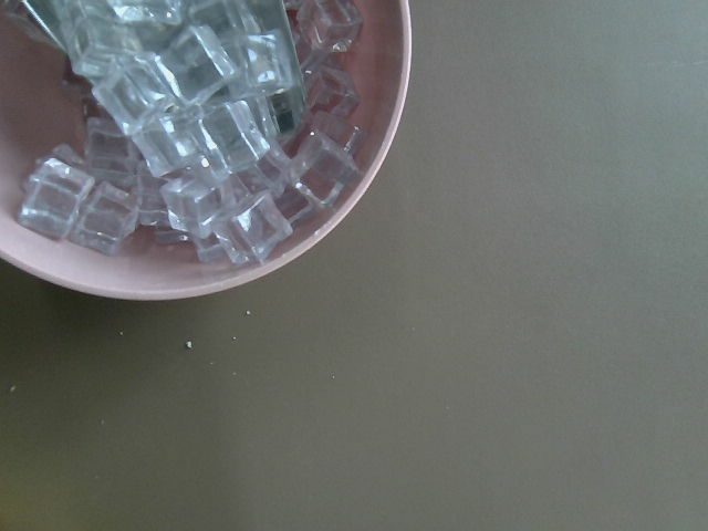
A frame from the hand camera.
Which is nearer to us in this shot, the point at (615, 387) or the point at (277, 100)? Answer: the point at (277, 100)
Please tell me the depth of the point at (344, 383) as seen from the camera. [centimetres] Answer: 29.6 cm
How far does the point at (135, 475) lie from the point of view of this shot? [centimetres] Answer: 28.8 cm
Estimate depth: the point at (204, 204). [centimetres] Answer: 21.2 cm
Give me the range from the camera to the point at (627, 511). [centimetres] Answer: 31.3 cm
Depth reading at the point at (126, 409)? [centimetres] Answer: 28.6 cm
